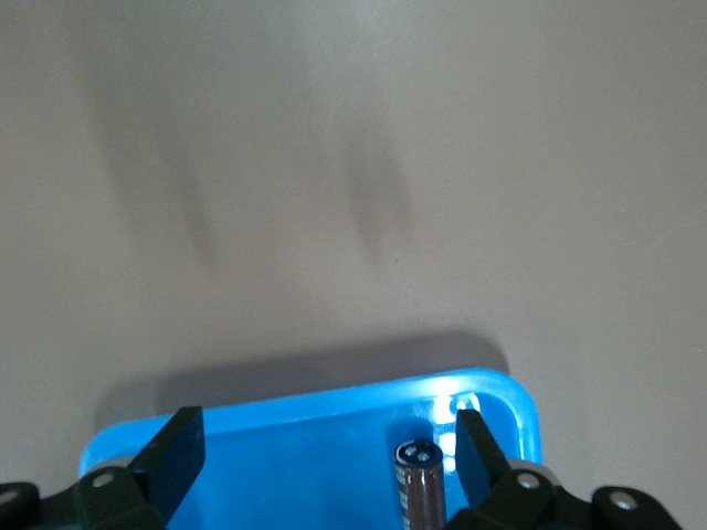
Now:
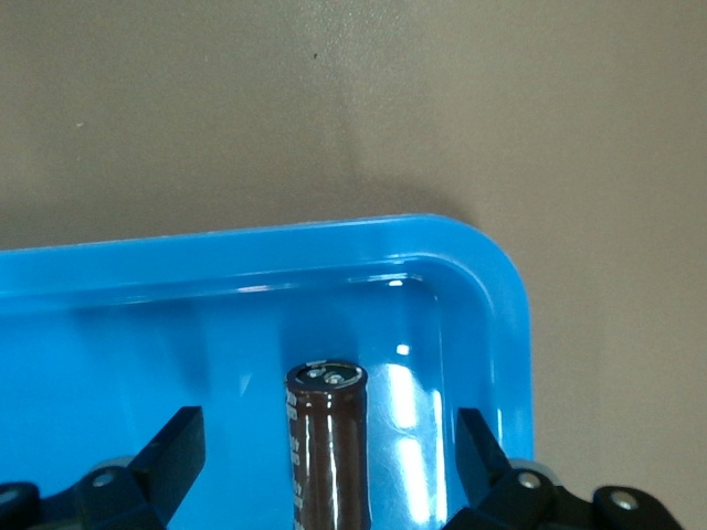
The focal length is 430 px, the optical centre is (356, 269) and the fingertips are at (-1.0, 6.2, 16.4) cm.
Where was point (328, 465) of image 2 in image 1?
[424, 509]
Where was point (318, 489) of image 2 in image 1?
[420, 523]
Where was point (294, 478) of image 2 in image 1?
[404, 516]
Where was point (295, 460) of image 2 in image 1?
[404, 506]
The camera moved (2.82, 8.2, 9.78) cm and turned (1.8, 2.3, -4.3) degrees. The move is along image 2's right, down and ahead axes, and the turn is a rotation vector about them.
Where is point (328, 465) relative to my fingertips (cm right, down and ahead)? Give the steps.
Match in image 1: (424, 509)
Lens distortion: small
Without the rotation = (424, 509) rotated by (-1.8, -2.3, 4.3) degrees = (389, 530)
Parallax in y = 530 - 465 = 65 px
Pixels from centre = 530 - 269 = 261 px
Depth = (focal length * move down - pixels from centre * move ahead) / parallax = (430 * 8.2 - 261 * 9.78) / 65 = (3526 - 2552.58) / 65 = 973.42 / 65 = 15.0 cm
Right of the camera = (x - centre x) * depth / focal length = (328 - 356) * 15.0 / 430 = -1.0 cm
Down from the camera = (y - centre y) * depth / focal length = (465 - 269) * 15.0 / 430 = 6.8 cm
From the fingertips = (right, down, depth) - fingertips = (-1.0, 6.8, 15.0) - (-1.0, 6.2, 16.4) = (0.0, 0.6, -1.4) cm
Is that point where the fingertips would close? yes
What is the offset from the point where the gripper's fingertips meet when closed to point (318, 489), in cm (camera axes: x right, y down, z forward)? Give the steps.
Match in image 1: (420, 523)
Lens distortion: small
Without the rotation = (420, 523) rotated by (-1.8, -2.3, 4.3) degrees = (384, 544)
Parallax in x = 384 - 318 = 66 px
Pixels from centre = 384 - 356 = 28 px
Depth = (focal length * move right - pixels from centre * move ahead) / parallax = (430 * 2.82 - 28 * 9.78) / 66 = (1212.6 - 273.84) / 66 = 938.76 / 66 = 14.2 cm
Right of the camera = (x - centre x) * depth / focal length = (318 - 356) * 14.2 / 430 = -1.3 cm
Down from the camera = (y - centre y) * depth / focal length = (489 - 269) * 14.2 / 430 = 7.3 cm
From the fingertips = (right, down, depth) - fingertips = (-1.3, 7.3, 14.2) - (-1.0, 6.2, 16.4) = (-0.3, 1.1, -2.2) cm
Is that point where the fingertips would close? yes
